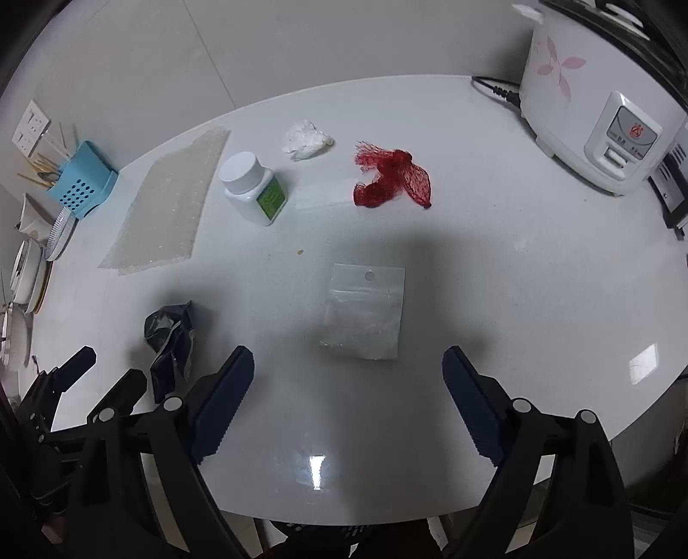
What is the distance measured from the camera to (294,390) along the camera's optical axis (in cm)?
19.2

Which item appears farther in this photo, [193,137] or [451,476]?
[193,137]

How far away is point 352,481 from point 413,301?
0.499 ft

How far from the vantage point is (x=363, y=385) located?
18.7 centimetres

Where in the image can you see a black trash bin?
(339,530)

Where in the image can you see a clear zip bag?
[366,316]

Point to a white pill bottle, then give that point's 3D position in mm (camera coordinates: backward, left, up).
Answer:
(253, 187), at (-208, 83, 80)

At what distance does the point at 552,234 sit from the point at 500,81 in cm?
32.7

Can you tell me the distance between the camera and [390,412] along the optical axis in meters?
0.178

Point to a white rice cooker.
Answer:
(597,112)

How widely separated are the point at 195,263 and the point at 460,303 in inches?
10.24

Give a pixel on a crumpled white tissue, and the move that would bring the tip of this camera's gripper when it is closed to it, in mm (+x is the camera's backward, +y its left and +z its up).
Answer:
(308, 139), offset (-133, 48, 192)

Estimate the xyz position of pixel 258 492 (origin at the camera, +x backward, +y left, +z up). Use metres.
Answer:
(-0.162, 0.079, -0.181)

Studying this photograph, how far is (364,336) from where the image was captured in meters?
0.201

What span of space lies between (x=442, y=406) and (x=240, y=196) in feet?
0.778

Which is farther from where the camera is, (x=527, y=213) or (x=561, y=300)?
(x=527, y=213)

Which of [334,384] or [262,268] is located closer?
[334,384]

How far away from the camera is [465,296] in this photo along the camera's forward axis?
0.201 metres

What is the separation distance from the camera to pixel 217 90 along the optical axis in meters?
0.307

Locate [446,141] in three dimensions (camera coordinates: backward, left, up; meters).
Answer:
(-0.265, -0.112, 0.162)

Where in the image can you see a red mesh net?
(391, 180)

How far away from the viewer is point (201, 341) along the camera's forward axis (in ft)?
0.711

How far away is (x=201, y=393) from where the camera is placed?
0.074m
